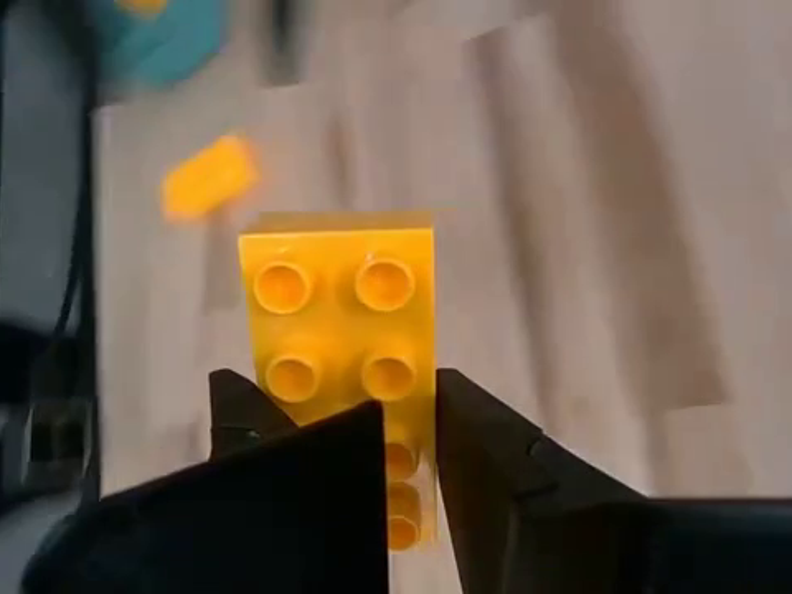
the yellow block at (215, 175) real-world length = 69mm
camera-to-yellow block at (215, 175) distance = 357mm
